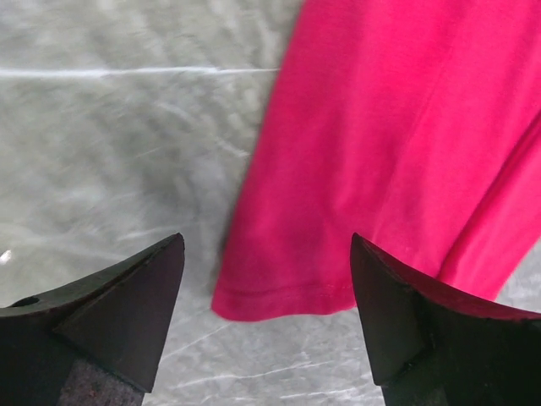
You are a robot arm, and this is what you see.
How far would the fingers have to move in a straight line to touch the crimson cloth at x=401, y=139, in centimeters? 8.9
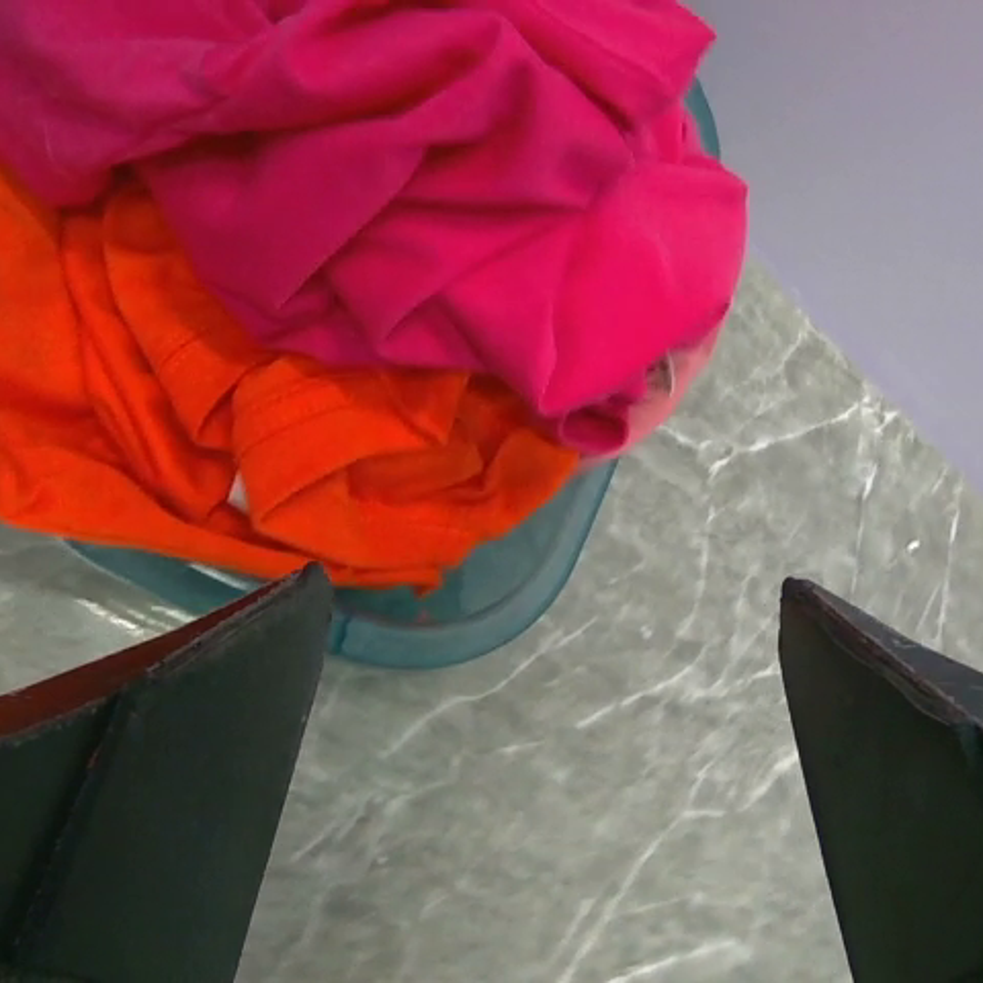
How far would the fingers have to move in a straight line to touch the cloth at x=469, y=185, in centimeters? 12.2
